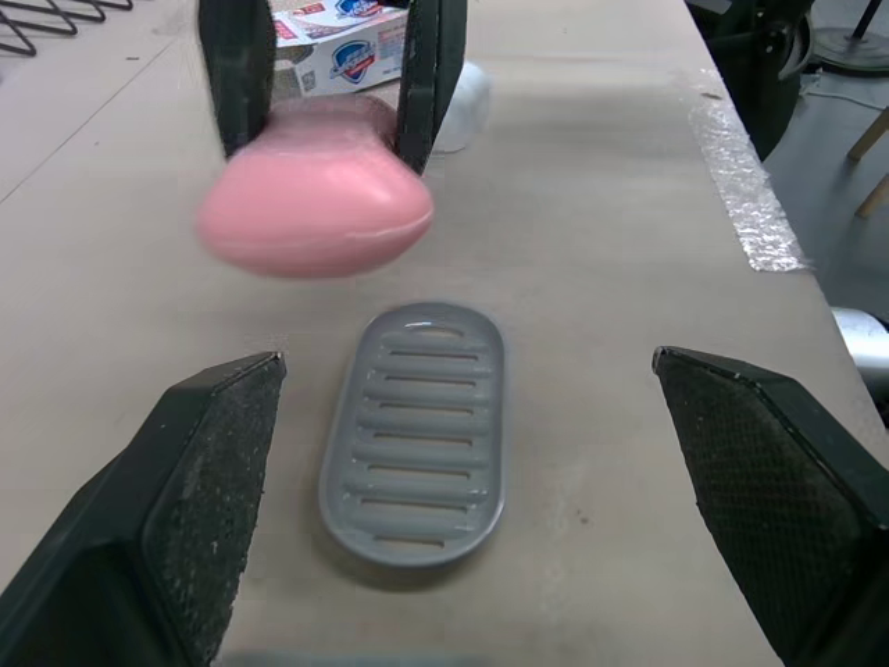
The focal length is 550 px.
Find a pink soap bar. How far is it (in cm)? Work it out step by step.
Location: (316, 200)
Edge pixels: (207, 198), (419, 178)
Apparent span = √((419 − 207)² + (198 − 178)²) = 213 px
True span ≈ 4.2 cm
Depth = focal length × true span ÷ apparent span = 550 × 4.2 ÷ 213 = 10.8 cm
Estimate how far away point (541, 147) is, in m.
0.295
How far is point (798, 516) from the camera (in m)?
0.066
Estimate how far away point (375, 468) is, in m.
0.170
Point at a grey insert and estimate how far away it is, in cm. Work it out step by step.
Location: (411, 473)
Edge pixels: (331, 434), (503, 434)
Apparent span = 503 − 331 = 172 px
True span ≈ 5.6 cm
Depth = focal length × true span ÷ apparent span = 550 × 5.6 ÷ 172 = 17.9 cm
